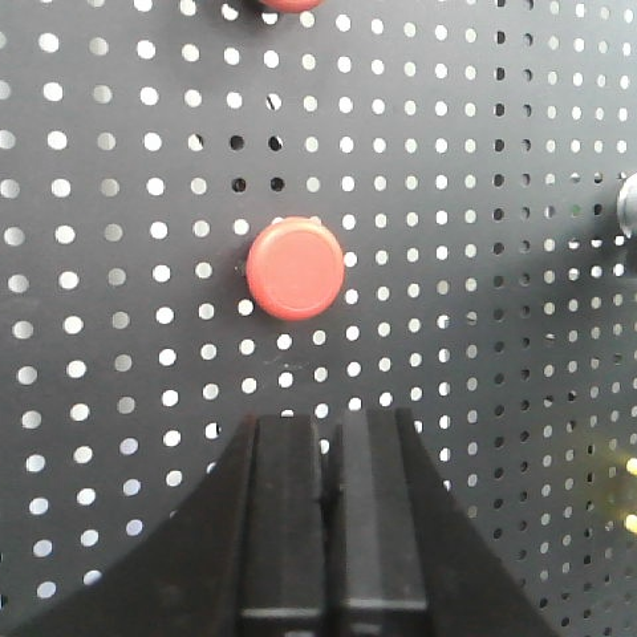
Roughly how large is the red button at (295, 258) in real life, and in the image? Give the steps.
Physical size ≈ 4.0 cm
Opposite edges: (295, 218), (295, 320)
Apparent size = 320 − 218 = 102 px
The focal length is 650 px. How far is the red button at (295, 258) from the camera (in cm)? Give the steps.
Depth = focal length × physical size / apparent size = 650 × 4.0 / 102 = 25.5 cm
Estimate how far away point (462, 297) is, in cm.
31.0
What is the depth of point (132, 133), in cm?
23.6
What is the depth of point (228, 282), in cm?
25.8
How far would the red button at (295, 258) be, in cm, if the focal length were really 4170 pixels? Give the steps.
Depth = focal length × physical size / apparent size = 4170 × 4.0 / 102 = 163.5 cm
